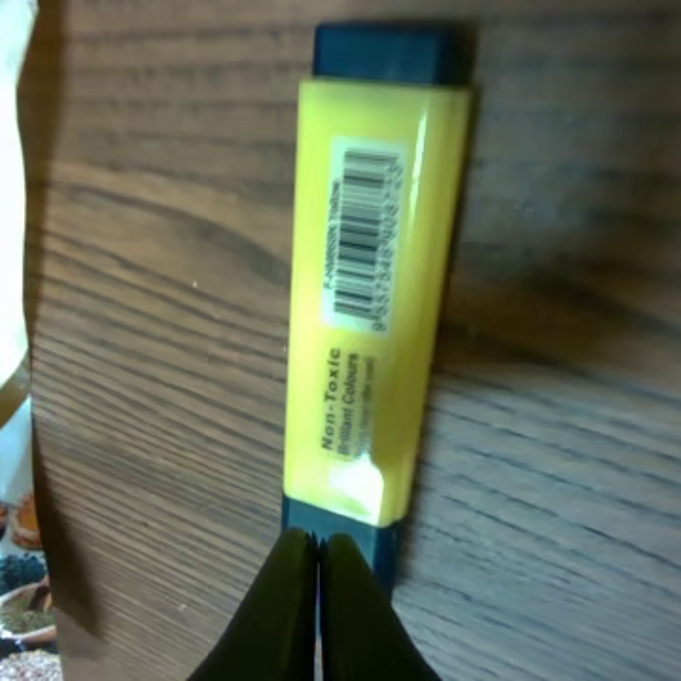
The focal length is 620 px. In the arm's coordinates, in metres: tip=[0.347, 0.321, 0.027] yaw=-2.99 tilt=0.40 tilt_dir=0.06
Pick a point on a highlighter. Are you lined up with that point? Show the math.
Highlighter: at (386, 101)
Going straight down, the gripper lands at: (366, 489)
Error right in the picture: about 0.000 m
Error up in the picture: about 0.067 m
Picture right, in the arm's axes = (cos(yaw), sin(yaw)) = (cos(-2.99), sin(-2.99)) = (-0.989, -0.151)
Picture up, in the arm's axes = (-sin(yaw), cos(yaw)) = (0.151, -0.989)
Move = error right * picture right + error up * picture up = 0.000 * (-0.989, -0.151) + 0.067 * (0.151, -0.989) = (0.010, -0.066) m
Target = tip + move = (0.347, 0.321) + (0.010, -0.066) = (0.357, 0.255) m
Distance to move = sqrt(0.010^2 + (-0.066)^2) = 0.067 m
Lined up (within 0.02 m)? 0.067 >= 0.02, so no
